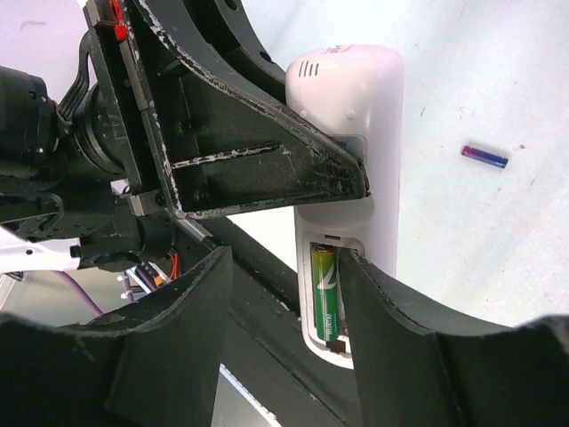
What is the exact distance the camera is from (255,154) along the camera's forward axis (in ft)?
0.44

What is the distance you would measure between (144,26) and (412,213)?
12.58 inches

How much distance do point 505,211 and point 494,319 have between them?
0.11 metres

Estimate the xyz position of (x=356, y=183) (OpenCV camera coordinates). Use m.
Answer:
(0.024, -0.011, 0.120)

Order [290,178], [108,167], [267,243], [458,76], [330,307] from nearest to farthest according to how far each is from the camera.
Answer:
[290,178] < [330,307] < [108,167] < [458,76] < [267,243]

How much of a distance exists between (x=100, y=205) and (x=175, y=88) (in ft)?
0.49

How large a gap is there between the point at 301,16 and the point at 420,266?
34.9cm

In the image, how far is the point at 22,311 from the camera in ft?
2.14

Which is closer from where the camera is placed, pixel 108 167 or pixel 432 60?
pixel 108 167

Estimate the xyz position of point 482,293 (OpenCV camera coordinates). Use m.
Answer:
(0.195, 0.078, 0.347)

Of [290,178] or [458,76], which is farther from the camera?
[458,76]

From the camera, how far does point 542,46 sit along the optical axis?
340 mm

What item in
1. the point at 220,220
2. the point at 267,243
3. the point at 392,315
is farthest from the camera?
the point at 220,220

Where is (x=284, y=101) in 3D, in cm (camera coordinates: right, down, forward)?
(-0.2, -5.2, 15.8)

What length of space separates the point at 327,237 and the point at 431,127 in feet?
0.96

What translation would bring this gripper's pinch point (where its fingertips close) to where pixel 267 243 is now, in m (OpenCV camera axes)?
(-0.026, 0.019, 0.302)

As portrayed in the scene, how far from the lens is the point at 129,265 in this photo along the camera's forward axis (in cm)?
41.7

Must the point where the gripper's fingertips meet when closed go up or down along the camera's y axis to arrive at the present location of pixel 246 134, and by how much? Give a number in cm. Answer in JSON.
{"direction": "up", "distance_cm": 4.8}

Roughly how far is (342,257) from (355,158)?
0.130ft

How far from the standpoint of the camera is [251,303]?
0.45 m

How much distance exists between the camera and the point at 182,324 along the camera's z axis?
0.262 ft

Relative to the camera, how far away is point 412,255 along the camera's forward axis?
1.237 feet

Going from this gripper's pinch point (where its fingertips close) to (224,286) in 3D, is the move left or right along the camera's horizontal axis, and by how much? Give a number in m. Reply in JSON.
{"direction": "left", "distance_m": 0.022}

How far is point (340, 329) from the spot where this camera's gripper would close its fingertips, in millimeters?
44

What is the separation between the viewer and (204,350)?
99 millimetres

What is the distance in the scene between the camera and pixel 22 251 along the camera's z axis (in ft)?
1.10

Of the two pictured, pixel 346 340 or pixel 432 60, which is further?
pixel 432 60
